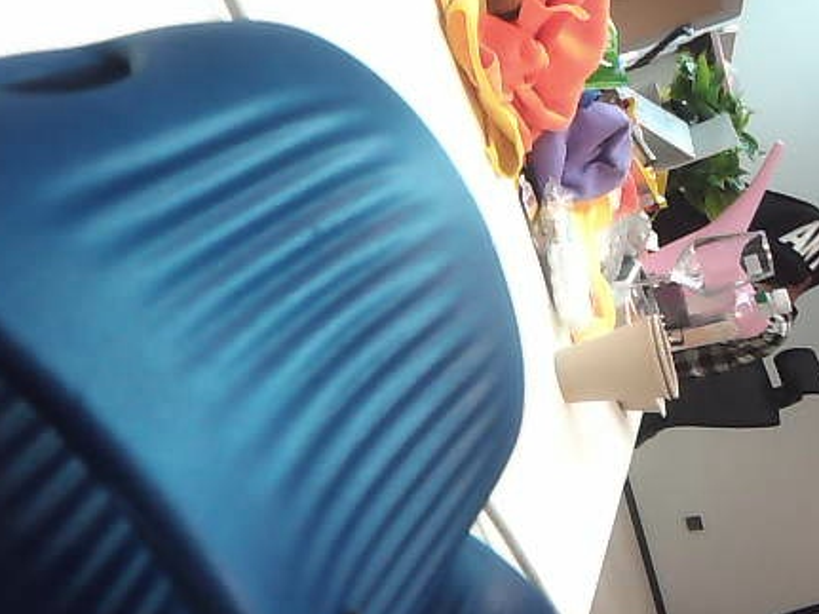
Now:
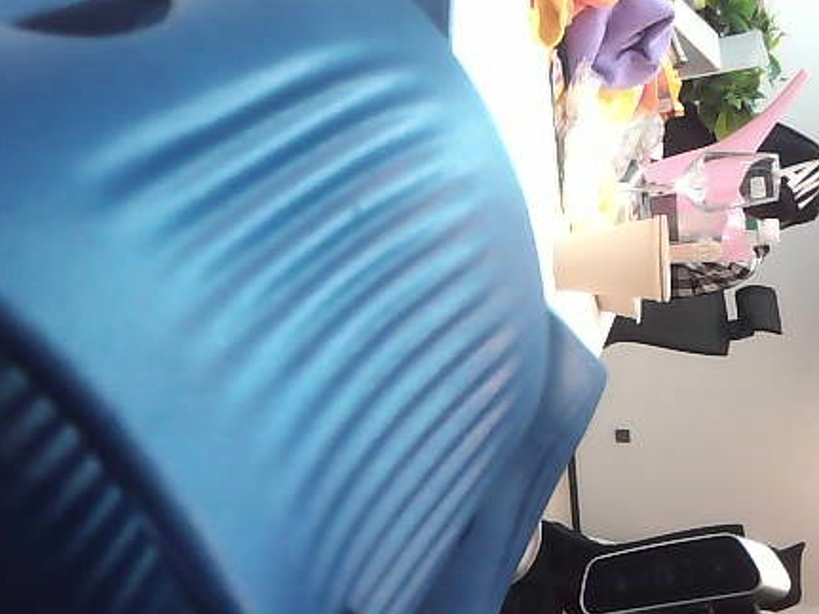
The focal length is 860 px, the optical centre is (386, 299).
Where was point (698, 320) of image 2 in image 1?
[741, 392]
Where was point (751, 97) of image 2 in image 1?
[733, 176]
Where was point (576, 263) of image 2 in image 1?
[581, 372]
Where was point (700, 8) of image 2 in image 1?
[665, 102]
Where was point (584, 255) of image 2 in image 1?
[587, 364]
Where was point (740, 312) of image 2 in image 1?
[783, 378]
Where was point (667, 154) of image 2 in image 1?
[662, 244]
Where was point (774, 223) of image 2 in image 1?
[782, 292]
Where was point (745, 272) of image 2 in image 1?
[779, 338]
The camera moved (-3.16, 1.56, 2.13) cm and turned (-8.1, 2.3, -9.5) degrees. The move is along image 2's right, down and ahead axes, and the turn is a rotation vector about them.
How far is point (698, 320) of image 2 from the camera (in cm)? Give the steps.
Same point in image 1: (741, 392)
Lens distortion: small
Corrected for the turn = (741, 392) rotated by (8.1, -2.3, 9.5) degrees = (688, 323)
Disparity in x = 688 - 698 = -10 px
Pixels from centre = 688 - 386 = 302 px
Depth = (focal length * move right - pixels from centre * move ahead) / disparity = (860 * (-3.16) - 302 * 2.13) / (-10) = (-2717.6 - 643.26) / (-10) = -3360.86 / (-10) = 336.1 cm
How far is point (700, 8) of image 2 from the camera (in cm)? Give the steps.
Same point in image 1: (665, 102)
Lens distortion: small
Corrected for the turn = (665, 102) rotated by (8.1, -2.3, 9.5) degrees = (677, 21)
Disparity in x = 677 - 700 = -23 px
Pixels from centre = 677 - 386 = 291 px
Depth = (focal length * move right - pixels from centre * move ahead) / disparity = (860 * (-3.16) - 291 * 2.13) / (-23) = (-2717.6 - 619.83) / (-23) = -3337.43 / (-23) = 145.1 cm
